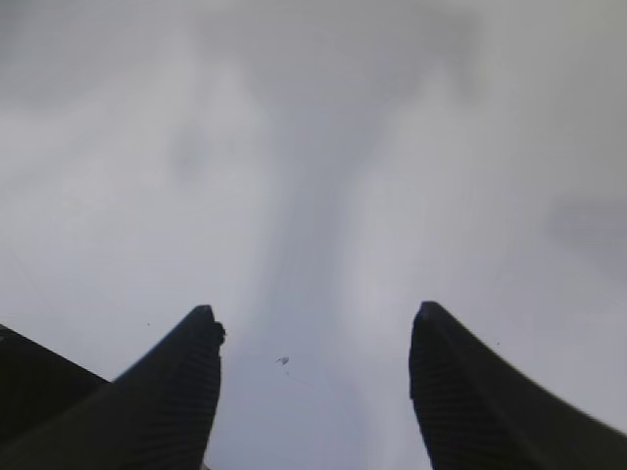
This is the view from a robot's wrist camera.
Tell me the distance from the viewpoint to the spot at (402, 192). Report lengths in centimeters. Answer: 30.6cm
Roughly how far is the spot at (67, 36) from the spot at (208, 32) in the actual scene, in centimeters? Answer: 8.9cm
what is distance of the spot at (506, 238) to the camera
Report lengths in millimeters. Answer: 307mm
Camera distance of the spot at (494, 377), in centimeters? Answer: 8.3cm
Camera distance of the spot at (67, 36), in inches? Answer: 11.9in
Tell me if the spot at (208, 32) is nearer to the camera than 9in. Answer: no
